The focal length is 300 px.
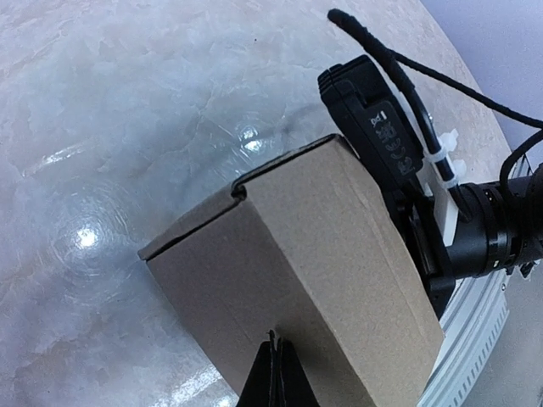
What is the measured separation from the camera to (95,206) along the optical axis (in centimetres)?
15.8

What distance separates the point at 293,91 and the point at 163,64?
0.350ft

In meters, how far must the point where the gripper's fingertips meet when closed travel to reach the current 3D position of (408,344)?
0.053

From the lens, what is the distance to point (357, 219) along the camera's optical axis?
0.104 meters

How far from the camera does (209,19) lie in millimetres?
218

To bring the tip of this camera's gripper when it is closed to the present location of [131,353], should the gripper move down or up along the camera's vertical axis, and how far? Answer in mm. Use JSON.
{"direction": "down", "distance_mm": 37}

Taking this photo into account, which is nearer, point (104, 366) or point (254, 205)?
point (254, 205)

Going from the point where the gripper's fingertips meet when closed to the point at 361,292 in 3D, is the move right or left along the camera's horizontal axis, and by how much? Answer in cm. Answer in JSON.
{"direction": "right", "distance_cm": 2.9}

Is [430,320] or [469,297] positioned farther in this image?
[469,297]

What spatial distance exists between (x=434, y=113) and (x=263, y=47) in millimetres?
229

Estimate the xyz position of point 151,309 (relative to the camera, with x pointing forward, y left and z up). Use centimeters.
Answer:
(15.9, 7.1, -6.2)

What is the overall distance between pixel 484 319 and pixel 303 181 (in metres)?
0.352

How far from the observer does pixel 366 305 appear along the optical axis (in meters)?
0.095

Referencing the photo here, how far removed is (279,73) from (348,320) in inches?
8.13

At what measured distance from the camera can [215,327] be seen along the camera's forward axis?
129 millimetres

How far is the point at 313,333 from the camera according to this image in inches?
3.42

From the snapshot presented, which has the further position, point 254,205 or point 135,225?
point 135,225

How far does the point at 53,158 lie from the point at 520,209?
28.1 centimetres

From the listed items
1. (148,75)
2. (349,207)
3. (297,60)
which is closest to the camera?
(349,207)

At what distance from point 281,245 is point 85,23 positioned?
0.233m

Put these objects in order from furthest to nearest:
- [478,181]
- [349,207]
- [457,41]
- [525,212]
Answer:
[457,41], [478,181], [525,212], [349,207]

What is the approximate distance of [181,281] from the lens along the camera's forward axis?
130 mm

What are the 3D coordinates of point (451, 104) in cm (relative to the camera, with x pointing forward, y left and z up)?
(35.1, -25.0, 13.9)

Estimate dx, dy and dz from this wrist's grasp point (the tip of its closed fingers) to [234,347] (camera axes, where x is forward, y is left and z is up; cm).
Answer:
(3.2, 1.9, -1.5)

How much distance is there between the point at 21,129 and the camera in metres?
0.143

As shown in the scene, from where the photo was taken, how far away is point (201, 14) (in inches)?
8.52

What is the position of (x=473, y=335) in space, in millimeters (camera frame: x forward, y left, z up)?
(271, -235, -153)
